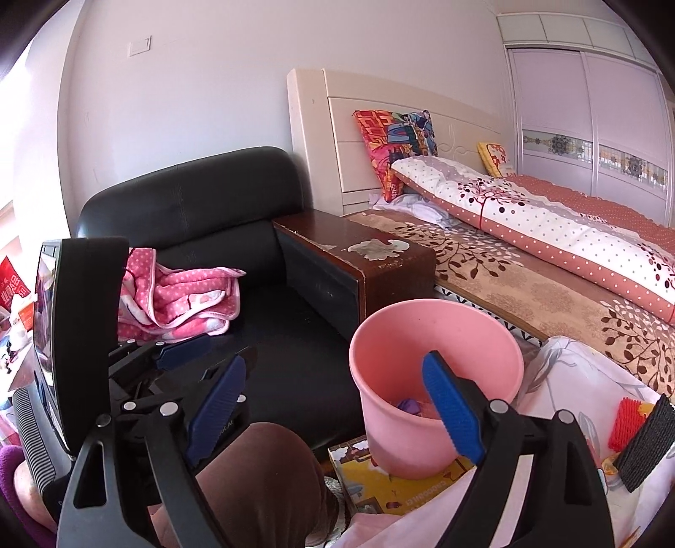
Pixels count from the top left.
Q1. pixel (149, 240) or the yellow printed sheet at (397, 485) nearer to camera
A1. yellow printed sheet at (397, 485)

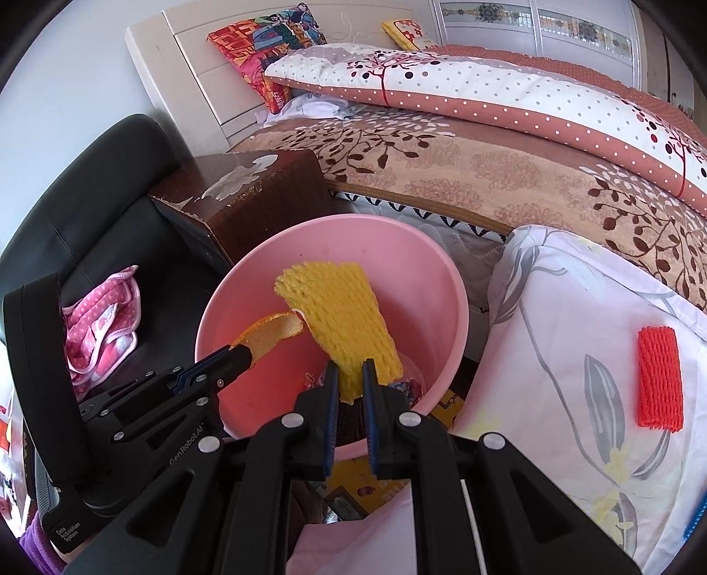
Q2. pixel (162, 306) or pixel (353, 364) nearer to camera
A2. pixel (353, 364)

